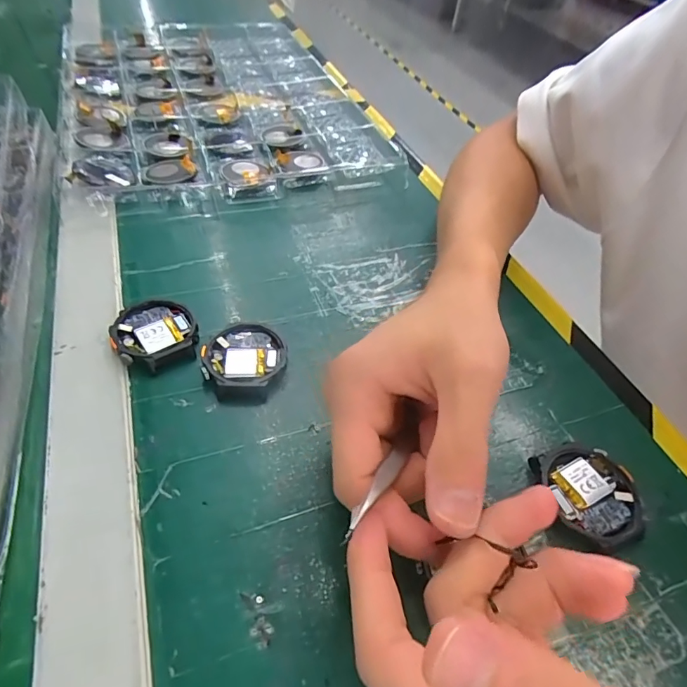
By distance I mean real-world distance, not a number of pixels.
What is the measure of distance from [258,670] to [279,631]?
0.049ft

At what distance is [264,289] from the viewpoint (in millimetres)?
322

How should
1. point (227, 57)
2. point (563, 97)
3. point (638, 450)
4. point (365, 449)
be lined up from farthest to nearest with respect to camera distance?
point (227, 57) → point (563, 97) → point (638, 450) → point (365, 449)

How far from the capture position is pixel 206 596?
19.1cm

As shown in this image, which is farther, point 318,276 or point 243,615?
point 318,276

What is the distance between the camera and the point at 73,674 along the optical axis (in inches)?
6.63

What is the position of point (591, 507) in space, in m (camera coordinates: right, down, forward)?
(0.123, 0.081, 0.224)

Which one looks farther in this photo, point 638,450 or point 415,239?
point 415,239

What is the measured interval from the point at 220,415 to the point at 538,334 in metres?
0.219

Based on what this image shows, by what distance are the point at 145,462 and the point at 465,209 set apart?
0.239 metres

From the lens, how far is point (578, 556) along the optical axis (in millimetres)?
150

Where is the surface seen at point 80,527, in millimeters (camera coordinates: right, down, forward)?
(-119, 83, 204)

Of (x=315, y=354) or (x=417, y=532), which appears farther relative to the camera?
(x=315, y=354)

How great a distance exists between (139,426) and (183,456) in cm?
3.2

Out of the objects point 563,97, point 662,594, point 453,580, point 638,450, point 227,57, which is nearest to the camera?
point 453,580

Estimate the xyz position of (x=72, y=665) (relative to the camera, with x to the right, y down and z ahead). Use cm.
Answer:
(-10.2, 12.1, 17.0)

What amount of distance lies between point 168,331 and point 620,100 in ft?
1.037

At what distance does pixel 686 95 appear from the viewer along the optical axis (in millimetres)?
258

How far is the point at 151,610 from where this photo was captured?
18.7cm

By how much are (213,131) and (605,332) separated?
16.69 inches

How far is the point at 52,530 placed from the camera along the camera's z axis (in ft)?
0.664

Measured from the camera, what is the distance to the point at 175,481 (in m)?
0.223

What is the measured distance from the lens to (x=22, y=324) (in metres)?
0.268
